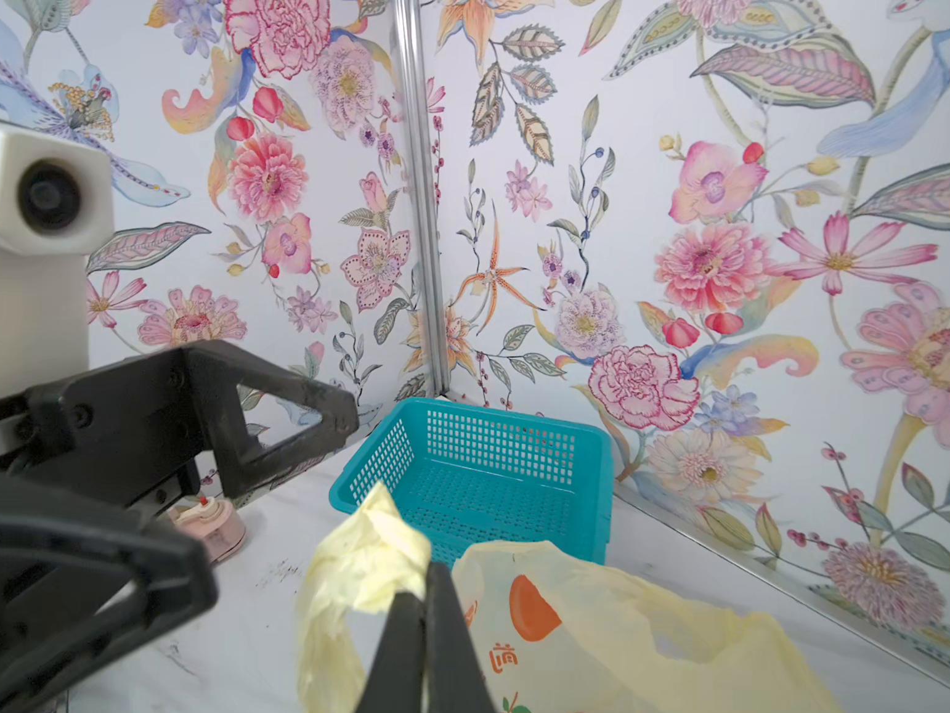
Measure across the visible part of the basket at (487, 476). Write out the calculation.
Actual size ≈ 36.4 cm
Opposite edges: (345, 467), (610, 510)
Apparent size = sqrt((610 - 345)^2 + (510 - 467)^2) = 268 px
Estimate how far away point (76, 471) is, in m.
0.135
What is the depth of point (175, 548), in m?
0.079
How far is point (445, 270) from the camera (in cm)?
89.1
